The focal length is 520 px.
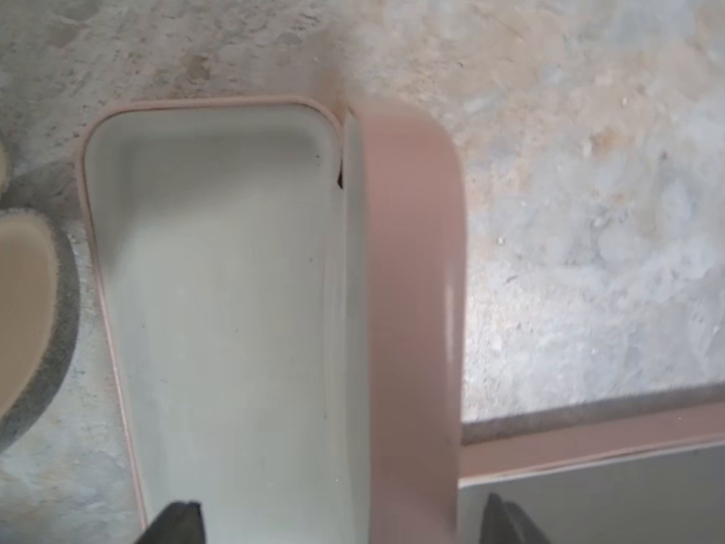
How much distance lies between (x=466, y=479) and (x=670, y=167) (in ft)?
0.368

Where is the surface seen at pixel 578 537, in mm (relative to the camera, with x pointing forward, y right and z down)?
(195, 76, 87)

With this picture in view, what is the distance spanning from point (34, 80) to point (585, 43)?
0.148 m

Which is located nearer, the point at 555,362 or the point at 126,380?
the point at 126,380

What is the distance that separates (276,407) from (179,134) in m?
0.085

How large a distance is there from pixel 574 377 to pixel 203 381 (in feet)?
0.405

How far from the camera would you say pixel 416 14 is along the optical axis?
0.133 m

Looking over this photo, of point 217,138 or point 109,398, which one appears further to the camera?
point 109,398

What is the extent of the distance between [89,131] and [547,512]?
0.183 metres

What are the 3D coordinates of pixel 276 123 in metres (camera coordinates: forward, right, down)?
(0.139, -0.024, -0.038)

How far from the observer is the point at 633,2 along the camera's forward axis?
0.139 m

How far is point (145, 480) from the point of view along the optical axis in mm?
172

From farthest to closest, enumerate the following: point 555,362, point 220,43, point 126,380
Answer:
point 555,362 → point 126,380 → point 220,43

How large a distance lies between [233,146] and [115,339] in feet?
0.214

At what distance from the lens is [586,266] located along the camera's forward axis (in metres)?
0.168

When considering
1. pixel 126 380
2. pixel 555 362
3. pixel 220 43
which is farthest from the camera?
pixel 555 362

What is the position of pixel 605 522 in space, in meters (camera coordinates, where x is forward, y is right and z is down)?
(0.194, 0.086, 0.082)

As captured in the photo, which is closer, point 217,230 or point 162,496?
point 217,230

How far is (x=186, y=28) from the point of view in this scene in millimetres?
128

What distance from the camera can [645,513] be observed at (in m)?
0.197

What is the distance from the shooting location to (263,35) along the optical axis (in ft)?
0.429

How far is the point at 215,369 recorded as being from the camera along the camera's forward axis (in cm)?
16.1

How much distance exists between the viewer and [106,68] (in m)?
0.128
